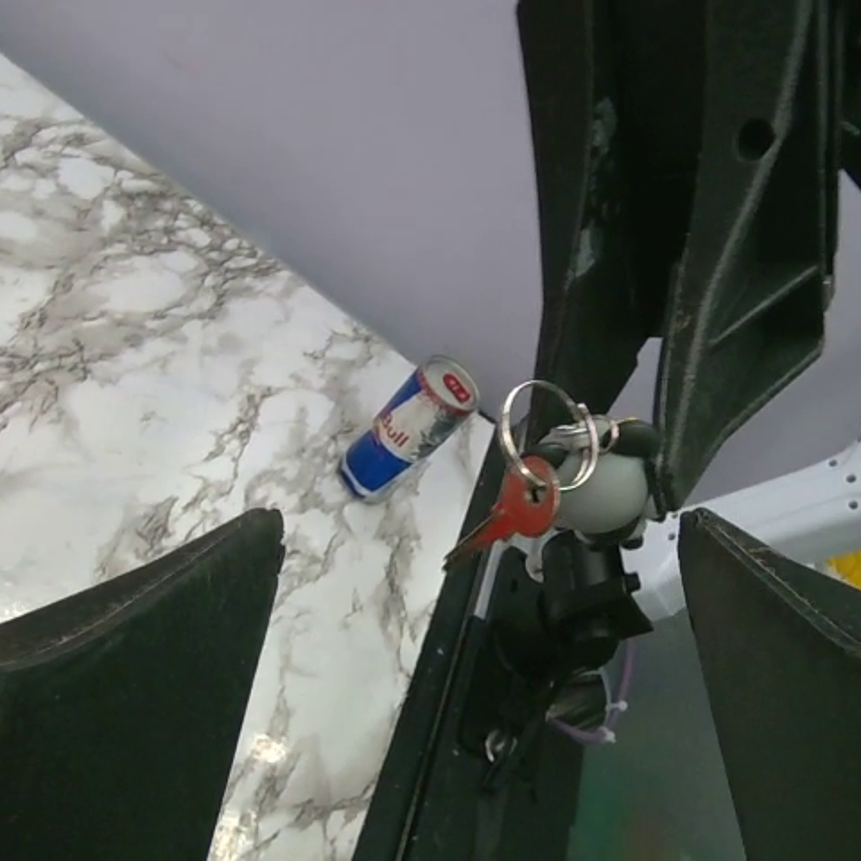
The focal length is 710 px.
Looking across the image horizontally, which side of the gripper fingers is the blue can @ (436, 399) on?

Left.

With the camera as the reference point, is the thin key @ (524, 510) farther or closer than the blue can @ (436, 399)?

Closer.

